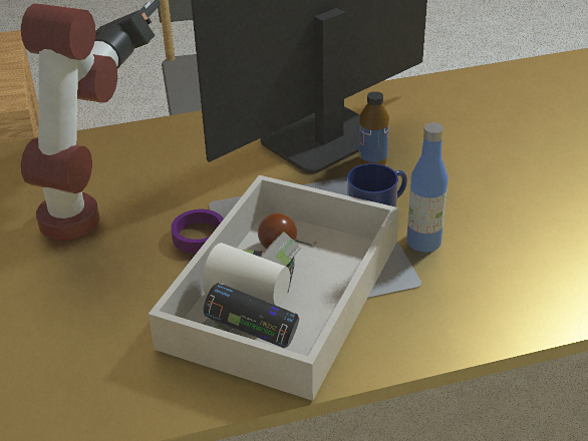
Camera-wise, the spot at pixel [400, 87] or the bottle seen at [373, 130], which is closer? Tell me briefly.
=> I'd say the bottle seen at [373, 130].
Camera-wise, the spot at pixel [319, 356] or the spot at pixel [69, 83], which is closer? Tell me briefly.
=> I'd say the spot at pixel [319, 356].
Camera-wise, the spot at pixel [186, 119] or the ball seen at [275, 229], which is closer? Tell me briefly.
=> I'd say the ball seen at [275, 229].
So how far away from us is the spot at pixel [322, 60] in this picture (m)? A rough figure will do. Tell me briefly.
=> Estimated at 1.6 metres.
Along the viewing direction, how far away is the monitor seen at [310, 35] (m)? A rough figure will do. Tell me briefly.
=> I'd estimate 1.6 metres.
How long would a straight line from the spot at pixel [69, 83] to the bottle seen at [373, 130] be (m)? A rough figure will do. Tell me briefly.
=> About 0.6 metres apart.
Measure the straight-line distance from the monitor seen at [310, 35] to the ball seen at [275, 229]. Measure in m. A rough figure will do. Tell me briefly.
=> 0.4 metres or so.
